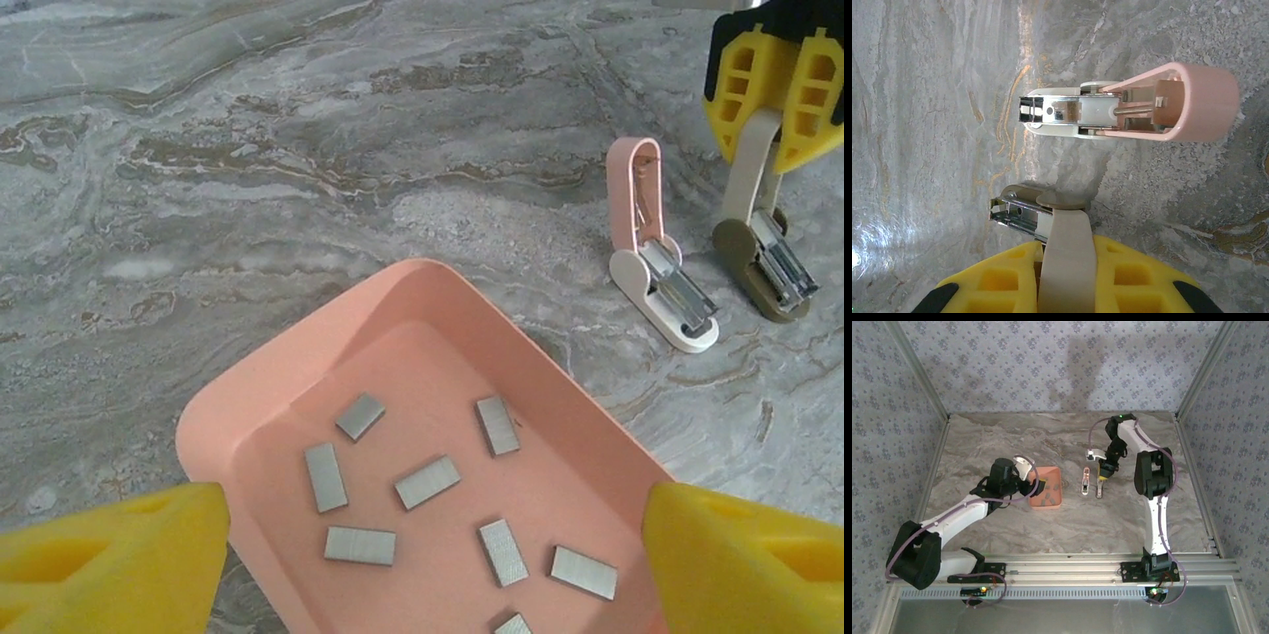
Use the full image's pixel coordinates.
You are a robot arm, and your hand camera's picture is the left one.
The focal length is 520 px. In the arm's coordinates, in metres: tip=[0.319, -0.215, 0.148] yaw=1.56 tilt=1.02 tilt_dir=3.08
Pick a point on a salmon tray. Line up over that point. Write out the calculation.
Salmon tray: at (264, 396)
Going straight down, the gripper lands at: (409, 584)
Error right in the image ~ -0.064 m
Error up in the image ~ 0.069 m
Image right, in the arm's axes = (cos(yaw), sin(yaw)) = (cos(1.56), sin(1.56)) = (0.011, 1.000)
Image up, in the arm's axes = (-sin(yaw), cos(yaw)) = (-1.000, 0.011)
Move = error right * image right + error up * image up = -0.064 * (0.011, 1.000) + 0.069 * (-1.000, 0.011) = (-0.070, -0.063) m
New position = tip + move = (0.319, -0.215) + (-0.070, -0.063) = (0.249, -0.278) m
Distance to move = sqrt((-0.070)**2 + (-0.063)**2) = 0.094 m
Lined up before moving (within 0.02 m)? 0.094 >= 0.02, so no
